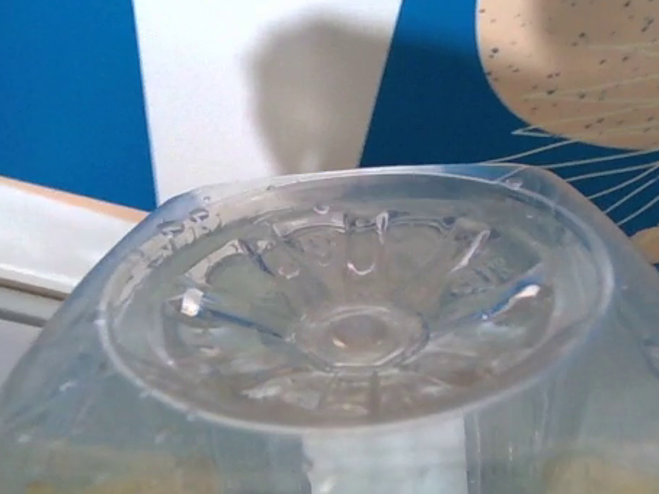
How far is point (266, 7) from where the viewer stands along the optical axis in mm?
271

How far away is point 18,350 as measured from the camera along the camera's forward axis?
0.46m

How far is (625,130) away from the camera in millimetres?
279

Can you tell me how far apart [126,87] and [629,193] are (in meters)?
0.28

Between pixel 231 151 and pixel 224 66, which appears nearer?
pixel 224 66

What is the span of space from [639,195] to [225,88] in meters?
0.23

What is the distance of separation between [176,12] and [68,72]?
0.269 ft

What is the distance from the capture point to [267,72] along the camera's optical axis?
0.975 feet

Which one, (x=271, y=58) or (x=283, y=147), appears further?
(x=283, y=147)

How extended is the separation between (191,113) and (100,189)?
0.353 feet

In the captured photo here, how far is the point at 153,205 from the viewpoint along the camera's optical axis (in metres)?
0.40

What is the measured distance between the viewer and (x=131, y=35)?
0.30 metres

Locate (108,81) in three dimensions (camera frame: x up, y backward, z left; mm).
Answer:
(90, -322, 120)

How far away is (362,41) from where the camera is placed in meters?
0.27

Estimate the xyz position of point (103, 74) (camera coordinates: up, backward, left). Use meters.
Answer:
(0.093, -0.319, 0.122)

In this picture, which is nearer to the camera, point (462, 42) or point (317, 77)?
point (462, 42)

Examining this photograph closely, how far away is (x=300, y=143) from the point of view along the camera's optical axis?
329mm
